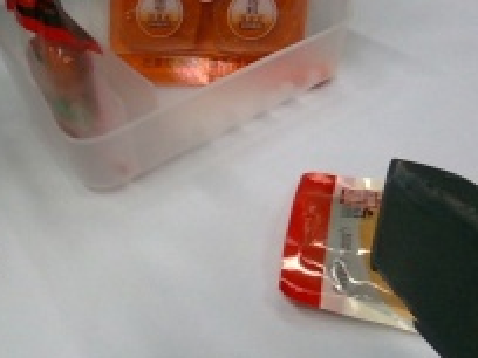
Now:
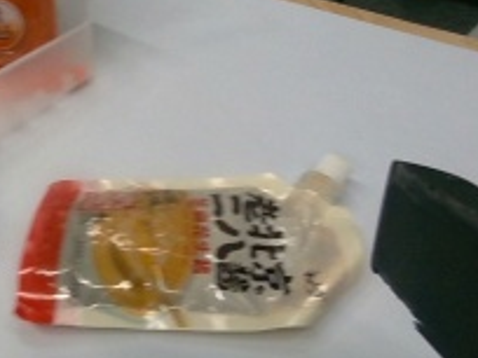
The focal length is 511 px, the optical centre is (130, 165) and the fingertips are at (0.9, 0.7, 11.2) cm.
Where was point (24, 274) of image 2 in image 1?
[289, 257]
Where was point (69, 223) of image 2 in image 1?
[332, 214]
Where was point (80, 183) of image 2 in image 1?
[337, 178]
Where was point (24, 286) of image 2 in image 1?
[288, 267]
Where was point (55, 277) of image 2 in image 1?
[320, 263]
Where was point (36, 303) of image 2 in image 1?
[300, 284]
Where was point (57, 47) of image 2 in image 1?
[312, 45]
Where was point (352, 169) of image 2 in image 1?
out of view
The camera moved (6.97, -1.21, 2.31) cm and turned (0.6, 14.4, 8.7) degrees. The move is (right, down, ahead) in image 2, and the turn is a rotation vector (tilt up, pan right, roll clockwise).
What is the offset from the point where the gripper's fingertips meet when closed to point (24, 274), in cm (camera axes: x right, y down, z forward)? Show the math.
Match in image 1: (289, 257)
Lens distortion: small
With the camera's turn undone = (289, 257) rotated by (-0.6, -14.4, -8.7) degrees = (168, 244)
Parallax in x = 168 - 24 = 144 px
Pixels from centre = 168 - 130 = 38 px
Depth = (focal length × move right - pixels from centre × move ahead) / parallax = (511 × 6.97 - 38 × 2.31) / 144 = (3561.67 - 87.78) / 144 = 3473.89 / 144 = 24.1 cm
Right of the camera = (x - centre x) × depth / focal length = (24 - 130) × 24.1 / 511 = -5.0 cm
Down from the camera = (y - centre y) × depth / focal length = (274 - 165) × 24.1 / 511 = 5.1 cm
From the fingertips = (right, down, depth) - fingertips = (-5.0, 5.1, 24.1) - (0.9, 0.7, 11.2) = (-5.9, 4.4, 12.9) cm
Would the fingertips close on that exact spot? no
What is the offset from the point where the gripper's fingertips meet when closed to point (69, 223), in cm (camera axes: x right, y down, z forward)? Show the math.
Match in image 1: (332, 214)
Lens distortion: small
With the camera's turn undone = (332, 214) rotated by (-0.6, -14.4, -8.7) degrees = (200, 196)
Parallax in x = 200 - 69 = 131 px
Pixels from centre = 200 - 130 = 70 px
Depth = (focal length × move right - pixels from centre × move ahead) / parallax = (511 × 6.97 - 70 × 2.31) / 131 = (3561.67 - 161.7) / 131 = 3399.97 / 131 = 26.0 cm
Right of the camera = (x - centre x) × depth / focal length = (69 - 130) × 26.0 / 511 = -3.1 cm
Down from the camera = (y - centre y) × depth / focal length = (223 - 165) × 26.0 / 511 = 3.0 cm
From the fingertips = (right, down, depth) - fingertips = (-3.1, 3.0, 26.0) - (0.9, 0.7, 11.2) = (-4.0, 2.3, 14.8) cm
Would the fingertips close on that exact spot? no
